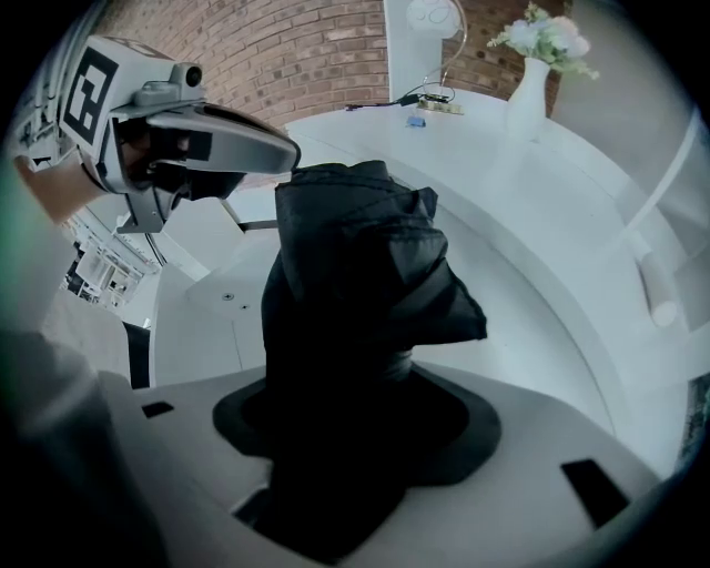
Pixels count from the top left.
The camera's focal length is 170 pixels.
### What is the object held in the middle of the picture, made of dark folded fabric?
It looks like a folded black umbrella.

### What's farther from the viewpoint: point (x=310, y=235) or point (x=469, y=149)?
point (x=469, y=149)

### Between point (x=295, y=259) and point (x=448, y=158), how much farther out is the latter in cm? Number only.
4.2

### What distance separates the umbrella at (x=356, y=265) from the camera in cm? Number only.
7.4

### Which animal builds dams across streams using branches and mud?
The beaver builds dams across streams using branches and mud.

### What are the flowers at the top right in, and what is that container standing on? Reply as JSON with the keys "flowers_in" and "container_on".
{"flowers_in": "white vase", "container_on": "white curved counter"}

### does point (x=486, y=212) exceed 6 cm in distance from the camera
yes

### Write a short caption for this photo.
Wrist-camera view of dark folded fabric near a white counter

